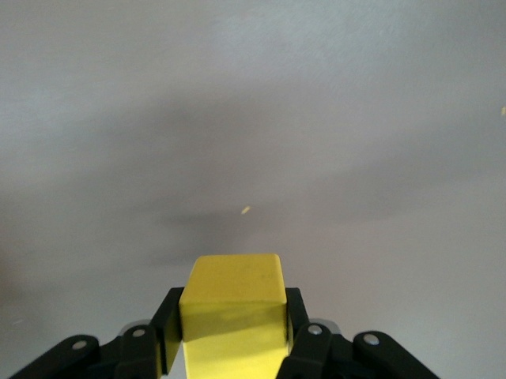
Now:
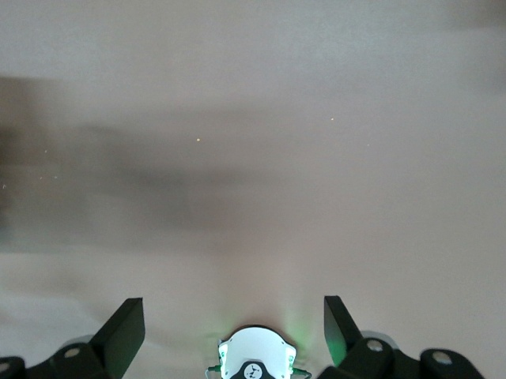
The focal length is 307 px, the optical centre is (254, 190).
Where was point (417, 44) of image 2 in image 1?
out of view
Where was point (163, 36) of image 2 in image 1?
[126, 40]
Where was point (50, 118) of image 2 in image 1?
out of view
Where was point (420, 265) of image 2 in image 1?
out of view
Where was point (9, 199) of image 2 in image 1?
out of view
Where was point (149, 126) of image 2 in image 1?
[143, 213]
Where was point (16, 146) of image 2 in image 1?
out of view
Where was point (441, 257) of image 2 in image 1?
out of view
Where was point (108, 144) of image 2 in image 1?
[83, 257]
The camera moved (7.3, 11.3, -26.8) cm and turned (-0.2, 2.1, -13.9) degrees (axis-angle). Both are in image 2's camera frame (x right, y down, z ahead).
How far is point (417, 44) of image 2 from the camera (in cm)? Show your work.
In image 1: out of view, so can't triangulate
Depth by eye ≈ 48.6 cm
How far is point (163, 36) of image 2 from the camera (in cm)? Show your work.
In image 1: (126, 40)
Lens distortion: small
Without the rotation = (126, 40) rotated by (0.2, -2.1, 13.9) degrees = (153, 8)
Disparity in y = 8 - 36 = -28 px
Pixels from centre = 8 - 190 = -182 px
Depth = (focal length × move down - pixels from centre × move ahead) / disparity = (307 × 11.3 - (-182) × (-26.8)) / (-28) = (3469.1 - 4877.6) / (-28) = -1408.5 / (-28) = 50.3 cm
